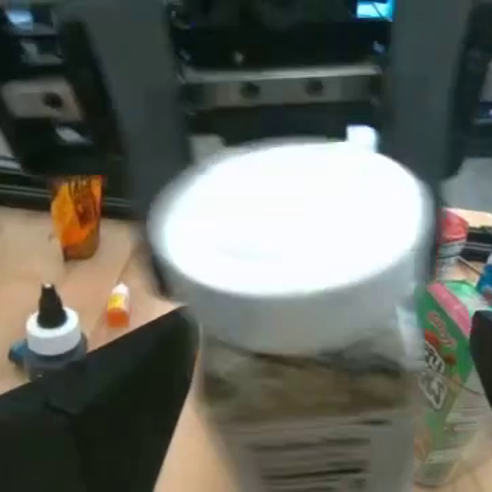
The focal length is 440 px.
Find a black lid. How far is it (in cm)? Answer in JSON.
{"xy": [51, 309], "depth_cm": 24.9}
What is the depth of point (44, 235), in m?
0.49
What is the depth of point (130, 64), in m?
0.11
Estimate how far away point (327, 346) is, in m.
0.07
